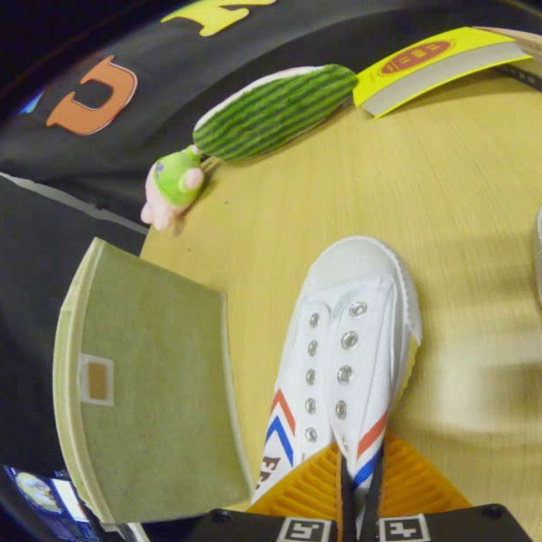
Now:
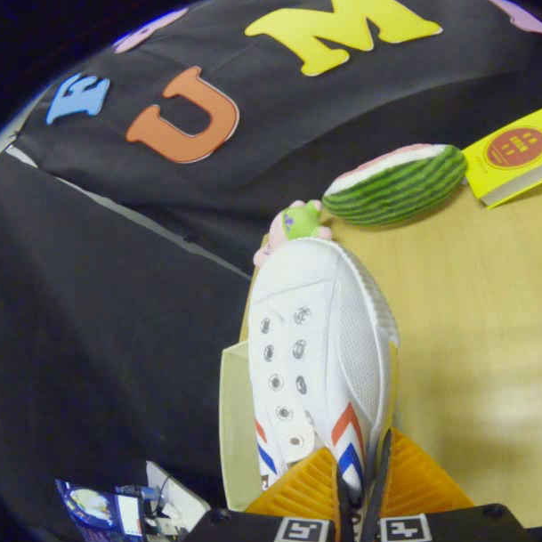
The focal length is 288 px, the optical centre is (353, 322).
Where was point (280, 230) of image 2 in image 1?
[152, 178]
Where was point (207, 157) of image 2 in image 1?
[108, 124]
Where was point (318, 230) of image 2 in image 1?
[188, 173]
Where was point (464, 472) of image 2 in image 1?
hidden
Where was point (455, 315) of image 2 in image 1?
[304, 242]
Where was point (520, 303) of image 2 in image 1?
[394, 215]
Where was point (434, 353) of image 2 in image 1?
[274, 297]
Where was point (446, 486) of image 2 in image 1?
on the gripper
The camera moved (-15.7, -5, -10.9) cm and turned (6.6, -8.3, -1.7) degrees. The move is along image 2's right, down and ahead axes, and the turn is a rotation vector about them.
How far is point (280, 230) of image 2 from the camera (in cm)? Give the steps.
In image 1: (152, 178)
Lens distortion: too large to triangulate
Depth: about 55.4 cm
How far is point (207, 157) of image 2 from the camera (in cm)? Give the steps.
In image 1: (108, 124)
Lens distortion: too large to triangulate
Depth: about 53.8 cm
